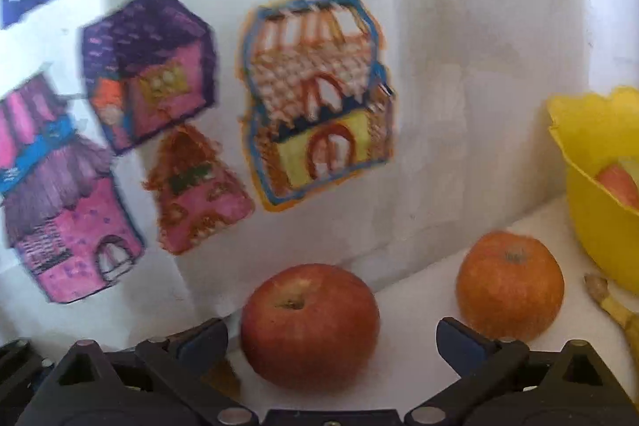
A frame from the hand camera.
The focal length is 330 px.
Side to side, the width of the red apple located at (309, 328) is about 7cm.
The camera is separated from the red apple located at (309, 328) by 14cm.
